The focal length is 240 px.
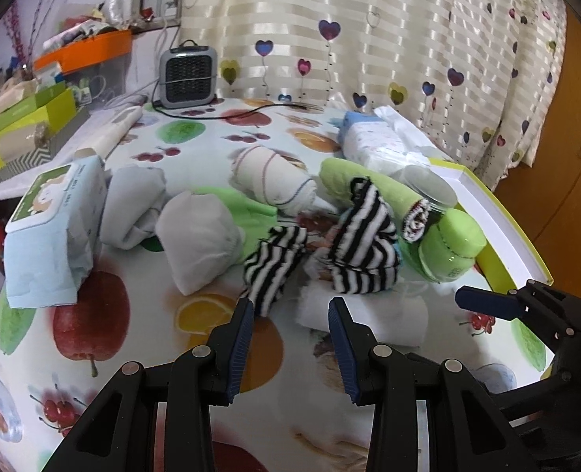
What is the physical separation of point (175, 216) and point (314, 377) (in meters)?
0.139

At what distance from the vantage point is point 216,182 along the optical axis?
0.260 meters

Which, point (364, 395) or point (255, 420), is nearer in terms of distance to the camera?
point (364, 395)

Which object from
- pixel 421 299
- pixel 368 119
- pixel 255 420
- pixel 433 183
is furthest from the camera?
pixel 368 119

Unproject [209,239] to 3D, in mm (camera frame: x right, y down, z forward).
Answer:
(-53, 2, 154)

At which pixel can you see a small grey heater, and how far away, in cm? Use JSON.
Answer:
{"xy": [188, 78], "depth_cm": 37.6}

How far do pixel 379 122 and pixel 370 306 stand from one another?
26.2 cm

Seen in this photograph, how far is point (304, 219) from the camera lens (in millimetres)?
240

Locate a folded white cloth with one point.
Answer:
(363, 317)

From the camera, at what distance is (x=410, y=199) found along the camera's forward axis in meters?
0.176

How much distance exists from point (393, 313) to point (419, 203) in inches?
3.42

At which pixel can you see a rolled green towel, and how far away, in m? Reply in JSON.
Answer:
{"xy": [389, 188], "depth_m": 0.189}

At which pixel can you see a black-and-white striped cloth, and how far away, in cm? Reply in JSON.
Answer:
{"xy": [363, 246], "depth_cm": 13.5}

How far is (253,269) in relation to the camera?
157mm

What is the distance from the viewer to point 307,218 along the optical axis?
24.2 cm

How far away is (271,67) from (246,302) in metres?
0.621

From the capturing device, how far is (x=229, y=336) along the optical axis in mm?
86

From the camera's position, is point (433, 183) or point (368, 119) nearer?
point (433, 183)

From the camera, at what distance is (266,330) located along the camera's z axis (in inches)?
6.27

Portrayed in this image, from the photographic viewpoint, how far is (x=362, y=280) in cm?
15.0

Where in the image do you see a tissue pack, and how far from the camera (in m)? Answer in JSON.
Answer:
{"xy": [381, 143], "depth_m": 0.253}

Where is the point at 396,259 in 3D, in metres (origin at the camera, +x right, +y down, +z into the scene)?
(0.064, 0.014, 0.137)
